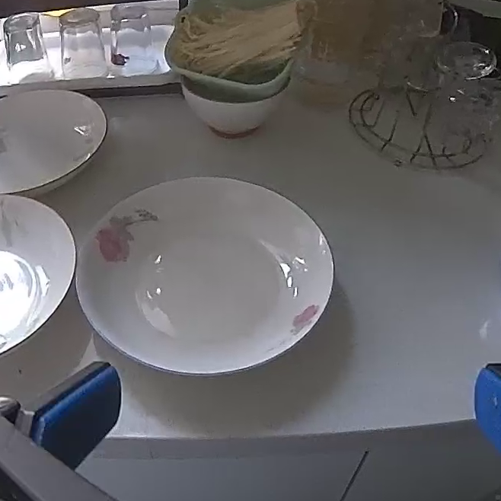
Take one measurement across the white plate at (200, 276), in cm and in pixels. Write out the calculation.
True span ≈ 20.1 cm
Edges: (77, 276), (333, 276)
Span in pixels = 333 − 77 = 256 px
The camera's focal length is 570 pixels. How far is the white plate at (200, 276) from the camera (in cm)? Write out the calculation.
Distance = focal length × true span ÷ span in pixels = 570 × 20.1 ÷ 256 = 44.8 cm
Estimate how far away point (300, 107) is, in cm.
67.3
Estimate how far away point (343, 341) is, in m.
0.444
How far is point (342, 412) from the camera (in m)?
0.398
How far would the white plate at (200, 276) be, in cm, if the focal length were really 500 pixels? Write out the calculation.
Distance = focal length × true span ÷ span in pixels = 500 × 20.1 ÷ 256 = 39.3 cm
